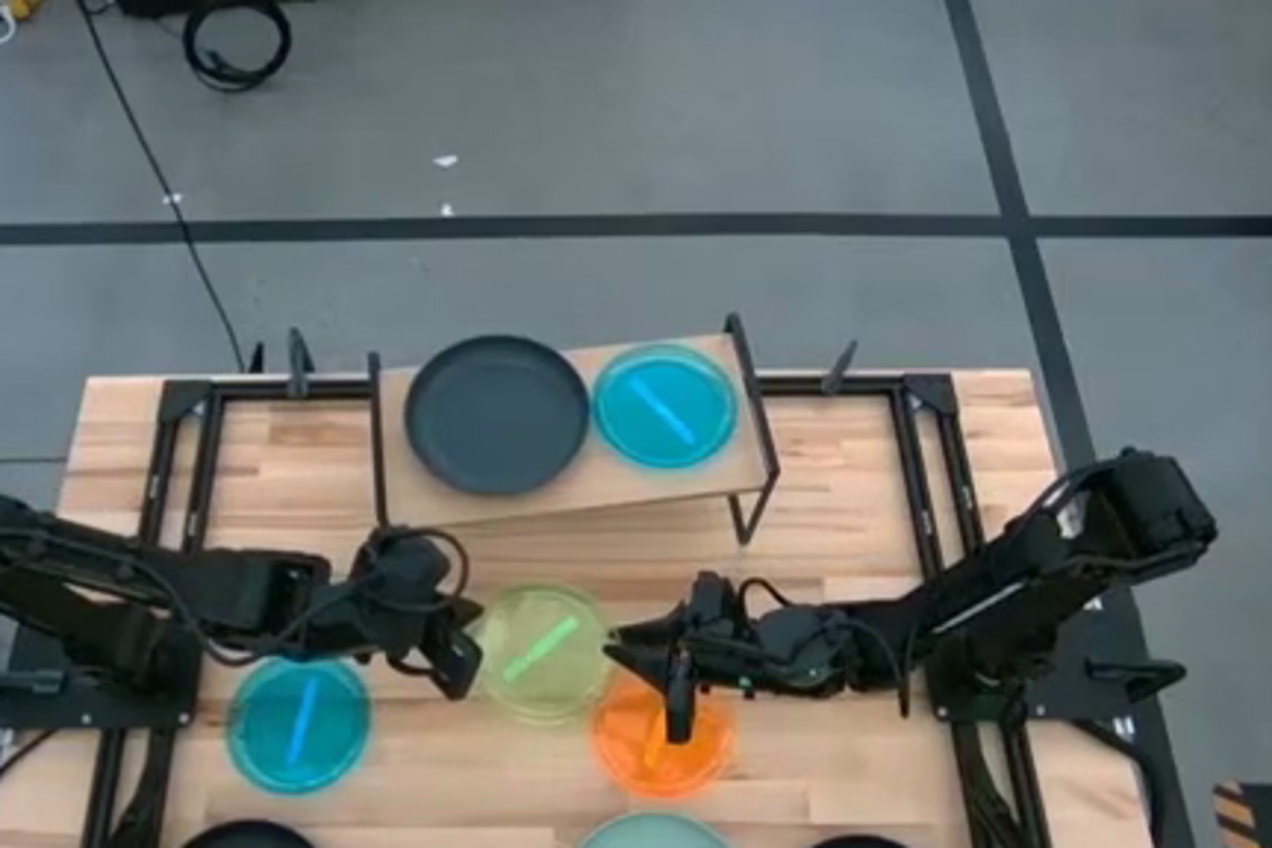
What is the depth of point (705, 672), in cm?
86.8
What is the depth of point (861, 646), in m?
0.836
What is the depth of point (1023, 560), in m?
0.705
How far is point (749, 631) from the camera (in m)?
0.869
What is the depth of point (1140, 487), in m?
0.682
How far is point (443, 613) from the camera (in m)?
0.854
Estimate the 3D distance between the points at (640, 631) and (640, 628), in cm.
0.4
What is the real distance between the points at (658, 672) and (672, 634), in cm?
4.3
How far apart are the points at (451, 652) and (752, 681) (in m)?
0.275
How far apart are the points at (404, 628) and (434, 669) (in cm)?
9.8
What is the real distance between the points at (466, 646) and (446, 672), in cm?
3.0
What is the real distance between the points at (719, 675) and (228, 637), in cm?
43.1
